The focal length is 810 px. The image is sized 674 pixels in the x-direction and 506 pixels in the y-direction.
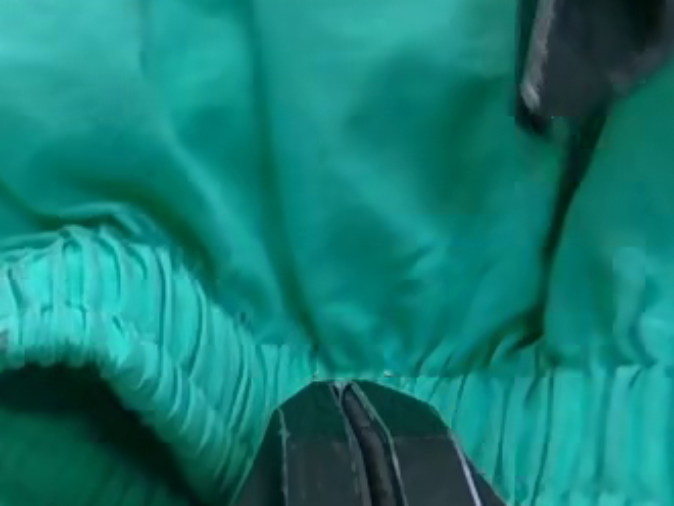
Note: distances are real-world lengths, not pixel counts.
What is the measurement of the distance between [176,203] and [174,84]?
1.9cm

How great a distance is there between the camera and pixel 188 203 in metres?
0.104

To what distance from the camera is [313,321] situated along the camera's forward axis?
0.110 meters

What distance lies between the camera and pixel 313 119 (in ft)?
0.360

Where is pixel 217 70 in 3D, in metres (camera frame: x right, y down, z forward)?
(-0.017, -0.025, 0.114)

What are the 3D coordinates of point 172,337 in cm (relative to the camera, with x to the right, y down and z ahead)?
(-1.8, 0.9, 8.7)

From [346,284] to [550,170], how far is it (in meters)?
0.031

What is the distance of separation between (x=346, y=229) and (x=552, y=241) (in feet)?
0.091

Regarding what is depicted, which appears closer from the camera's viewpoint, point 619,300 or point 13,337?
point 13,337

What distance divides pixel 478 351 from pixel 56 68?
6.6cm

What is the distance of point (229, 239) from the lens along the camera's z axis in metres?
0.106

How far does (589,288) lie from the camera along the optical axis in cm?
10.7

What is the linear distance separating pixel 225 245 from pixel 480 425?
1.55 inches

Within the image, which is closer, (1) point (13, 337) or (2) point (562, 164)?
(1) point (13, 337)

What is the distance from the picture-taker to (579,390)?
0.098 m

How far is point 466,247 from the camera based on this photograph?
4.36 inches

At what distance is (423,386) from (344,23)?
0.050m

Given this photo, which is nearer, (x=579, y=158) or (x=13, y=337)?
(x=13, y=337)

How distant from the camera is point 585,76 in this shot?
4.15 inches

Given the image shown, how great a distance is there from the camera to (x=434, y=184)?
111 millimetres

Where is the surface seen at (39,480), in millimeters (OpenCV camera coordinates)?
(-31, 23, 79)
